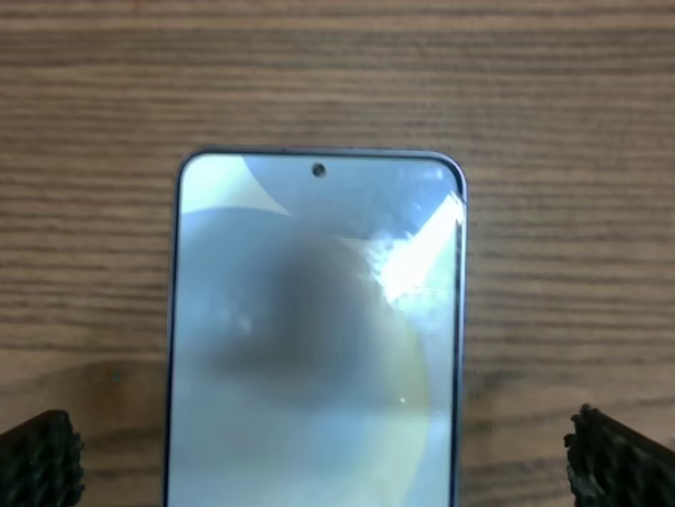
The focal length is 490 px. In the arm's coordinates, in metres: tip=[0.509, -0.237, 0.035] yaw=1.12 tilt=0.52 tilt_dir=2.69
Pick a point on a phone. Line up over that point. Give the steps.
Phone: at (315, 322)
Spot straight below the gripper: (307, 411)
Gap right in the picture ≈ 0.001 m
Gap up in the picture ≈ 0.023 m
Picture right, in the arm's axes = (cos(yaw), sin(yaw)) = (cos(1.12), sin(1.12)) = (0.436, 0.900)
Picture up, in the arm's axes = (-sin(yaw), cos(yaw)) = (-0.900, 0.436)
Move = gap right × picture right + gap up × picture up = 0.001 × (0.436, 0.900) + 0.023 × (-0.900, 0.436) = (-0.020, 0.011) m
New position = tip + move = (0.509, -0.237) + (-0.020, 0.011) = (0.489, -0.226) m
Distance to move = √((-0.020)² + 0.011²) = 0.023 m
Lined up before moving (within 0.02 m)? 0.023 ≥ 0.02, so no
